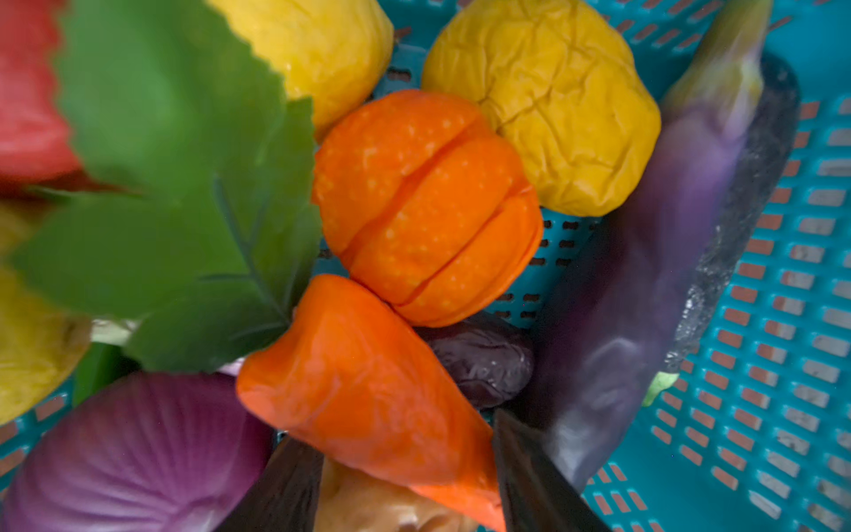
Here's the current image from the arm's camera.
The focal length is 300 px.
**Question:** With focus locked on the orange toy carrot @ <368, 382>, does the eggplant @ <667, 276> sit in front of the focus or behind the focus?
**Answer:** Behind the focus.

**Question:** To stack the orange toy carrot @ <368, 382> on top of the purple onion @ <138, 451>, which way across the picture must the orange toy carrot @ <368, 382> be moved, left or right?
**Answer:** Left.

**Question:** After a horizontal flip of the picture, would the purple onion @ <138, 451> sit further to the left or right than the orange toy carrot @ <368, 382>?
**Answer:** Right.

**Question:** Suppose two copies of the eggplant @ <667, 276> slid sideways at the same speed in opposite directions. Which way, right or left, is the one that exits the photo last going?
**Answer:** Left.

